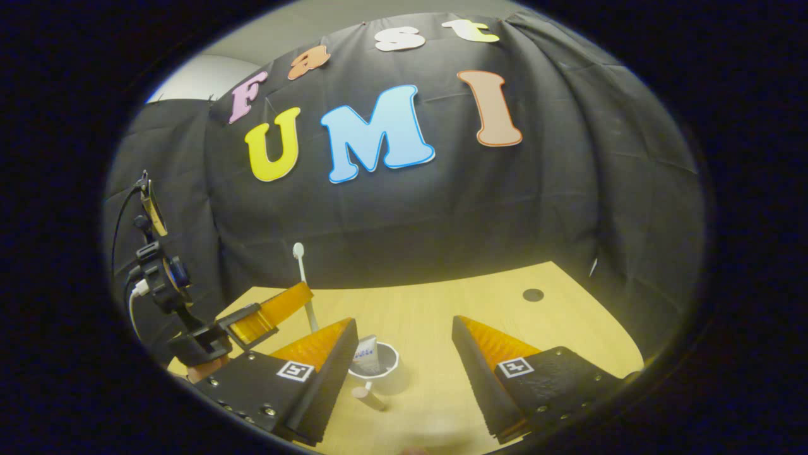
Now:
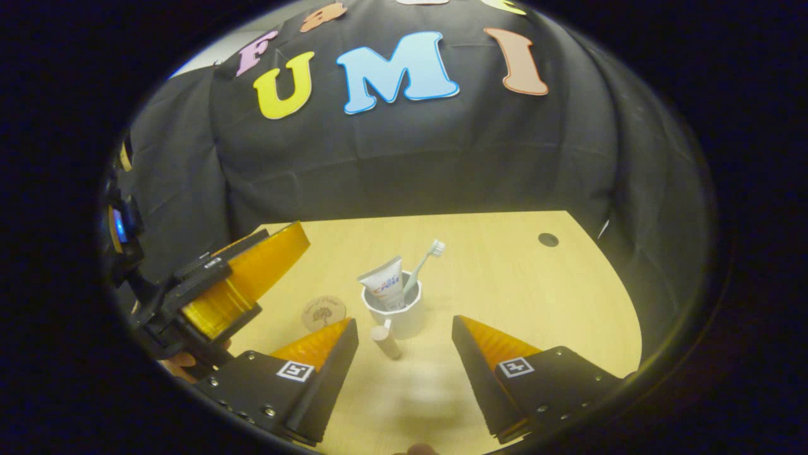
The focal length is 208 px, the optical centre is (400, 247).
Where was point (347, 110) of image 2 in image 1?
[332, 179]
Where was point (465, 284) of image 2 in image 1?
[449, 353]
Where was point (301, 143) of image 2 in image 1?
[290, 210]
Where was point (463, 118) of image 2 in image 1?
[441, 184]
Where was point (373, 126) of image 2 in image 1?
[356, 195]
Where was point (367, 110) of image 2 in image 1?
[350, 180]
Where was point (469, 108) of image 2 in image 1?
[446, 171]
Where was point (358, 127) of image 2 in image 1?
[343, 197]
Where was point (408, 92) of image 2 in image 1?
[387, 160]
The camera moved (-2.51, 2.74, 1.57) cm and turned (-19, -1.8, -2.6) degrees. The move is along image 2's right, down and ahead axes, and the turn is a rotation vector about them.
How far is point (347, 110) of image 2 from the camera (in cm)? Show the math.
In image 1: (332, 179)
Lens distortion: too large to triangulate
Depth by eye ≈ 48.3 cm
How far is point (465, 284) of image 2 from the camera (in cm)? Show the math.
In image 1: (449, 353)
Lens distortion: too large to triangulate
Depth by eye ≈ 35.1 cm
